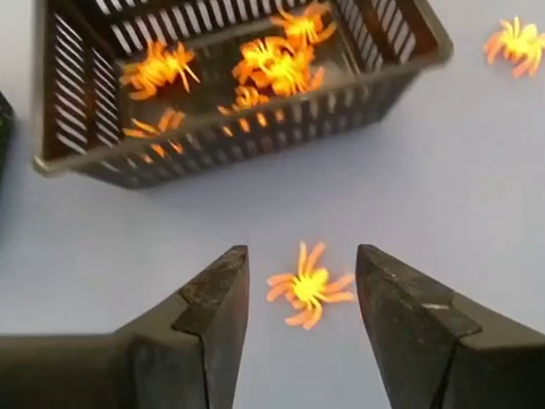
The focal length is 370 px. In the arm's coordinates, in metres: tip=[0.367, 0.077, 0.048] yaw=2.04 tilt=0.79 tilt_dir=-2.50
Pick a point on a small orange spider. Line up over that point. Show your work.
Small orange spider: at (151, 73)
Spot straight below the gripper: (314, 296)
Error right in the image ≈ -0.079 m
Error up in the image ≈ 0.118 m
Image right, in the arm's axes = (cos(yaw), sin(yaw)) = (cos(2.04), sin(2.04)) = (-0.452, 0.892)
Image up, in the arm's axes = (-sin(yaw), cos(yaw)) = (-0.892, -0.452)
Move = error right × image right + error up × image up = -0.079 × (-0.452, 0.892) + 0.118 × (-0.892, -0.452) = (-0.070, -0.124) m
Goal = tip + move = (0.367, 0.077) + (-0.070, -0.124) = (0.297, -0.047) m
Distance to move = √((-0.070)² + (-0.124)²) = 0.142 m
Lined up already (within 0.02 m)? 0.142 ≥ 0.02, so no
